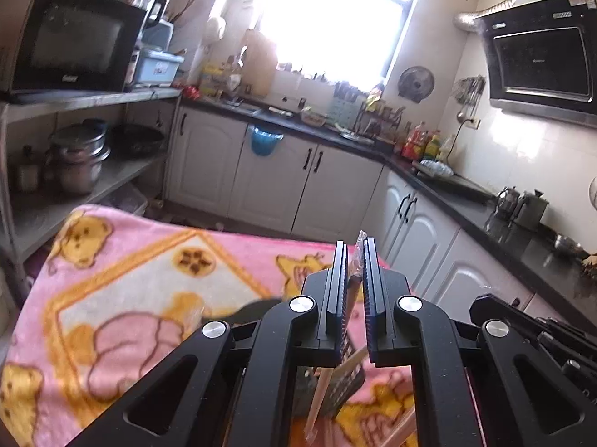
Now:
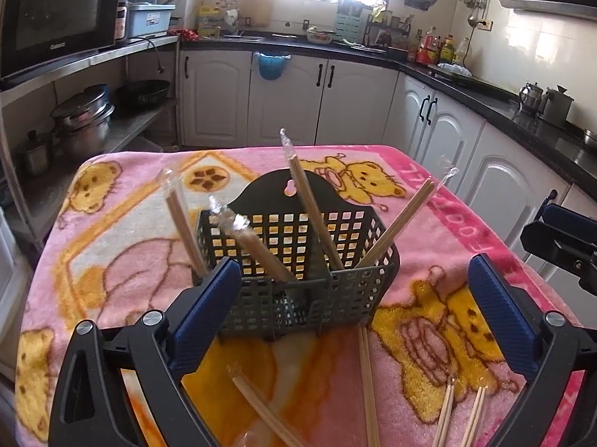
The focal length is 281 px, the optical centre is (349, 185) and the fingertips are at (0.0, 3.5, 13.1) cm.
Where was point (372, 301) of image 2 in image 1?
[338, 401]
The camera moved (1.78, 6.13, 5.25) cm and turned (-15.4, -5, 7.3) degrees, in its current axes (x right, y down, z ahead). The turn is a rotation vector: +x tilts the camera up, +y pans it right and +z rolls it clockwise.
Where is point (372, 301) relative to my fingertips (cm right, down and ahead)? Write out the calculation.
Match in image 1: (338, 401)
Lens distortion: too large to triangulate
Estimated depth: about 27.0 cm
Right of the camera: about 2.3 cm
Down from the camera: about 11.9 cm
From the fingertips = (right, down, depth) - fingertips = (2.3, 11.9, 27.0) - (0.0, 3.5, 13.1) = (2.3, 8.4, 13.9) cm
Between the fingers? no
